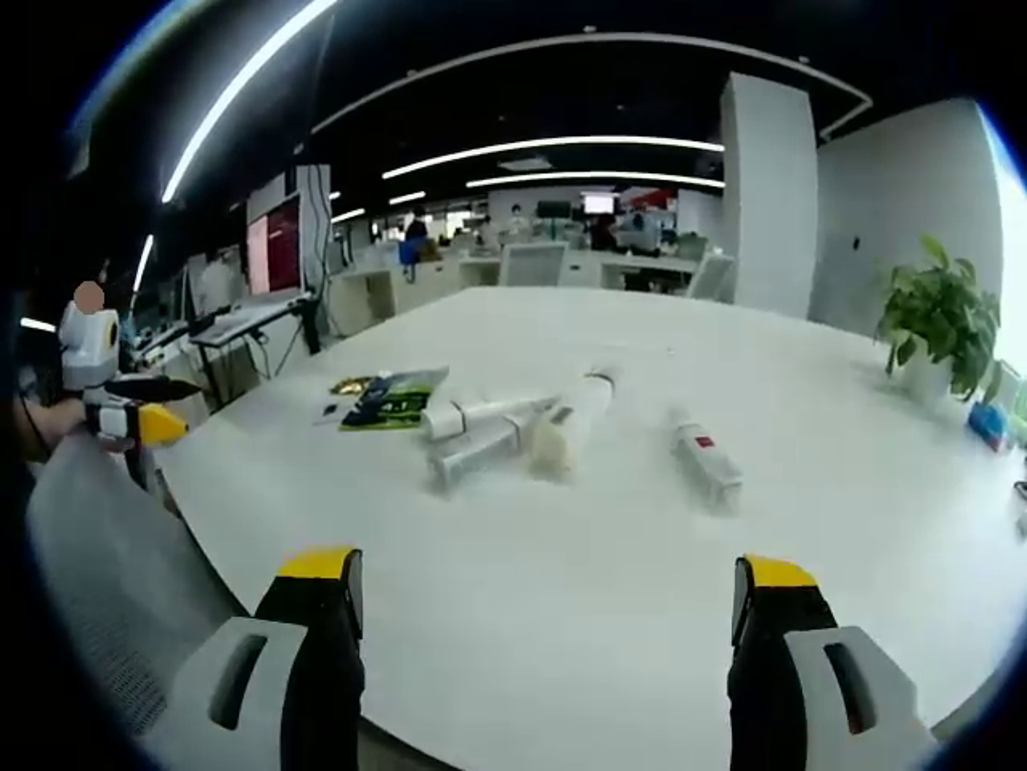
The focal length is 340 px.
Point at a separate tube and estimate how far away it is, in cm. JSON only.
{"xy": [493, 442], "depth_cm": 29.0}
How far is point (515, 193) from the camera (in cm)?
559.9
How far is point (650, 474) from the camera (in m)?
0.282
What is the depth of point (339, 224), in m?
4.629
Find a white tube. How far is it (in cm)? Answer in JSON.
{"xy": [562, 432], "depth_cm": 27.8}
